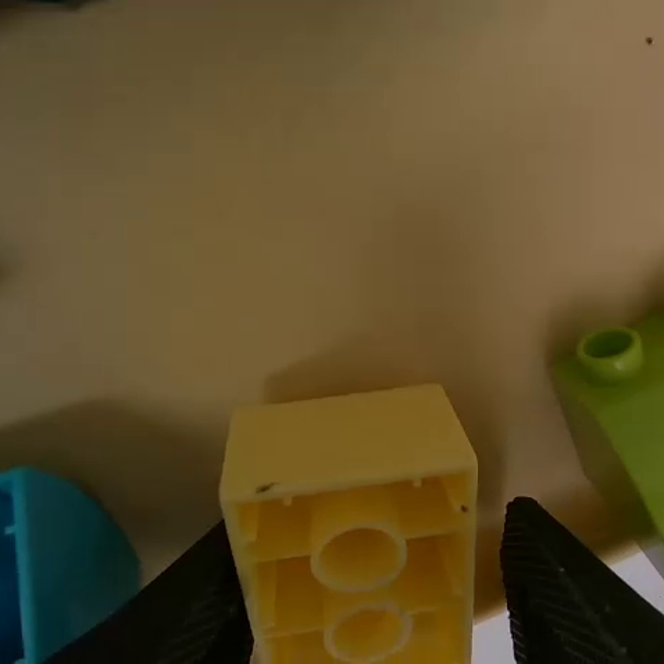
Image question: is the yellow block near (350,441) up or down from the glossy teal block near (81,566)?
up
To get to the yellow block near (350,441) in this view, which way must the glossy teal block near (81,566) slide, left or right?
right
